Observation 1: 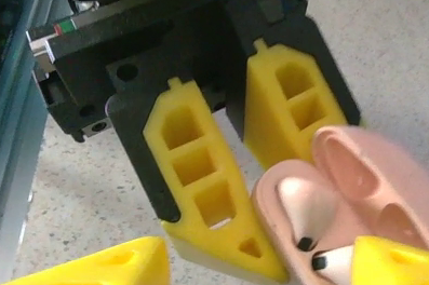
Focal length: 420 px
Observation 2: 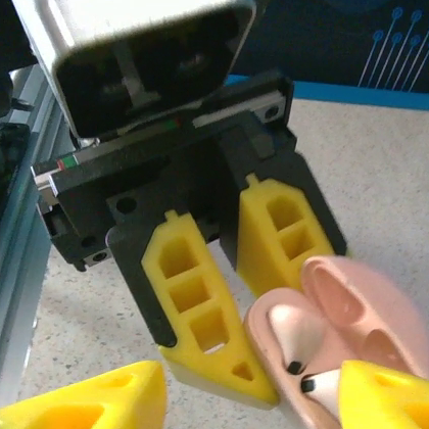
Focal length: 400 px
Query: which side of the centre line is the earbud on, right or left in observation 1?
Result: right
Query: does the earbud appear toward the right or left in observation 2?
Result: right
